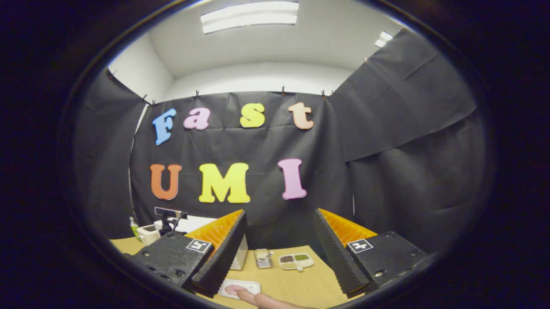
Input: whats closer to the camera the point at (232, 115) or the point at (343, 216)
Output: point at (343, 216)
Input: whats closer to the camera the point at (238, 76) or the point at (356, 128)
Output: point at (356, 128)
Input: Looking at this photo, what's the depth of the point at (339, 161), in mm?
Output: 937
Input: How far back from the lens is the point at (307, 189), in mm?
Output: 884
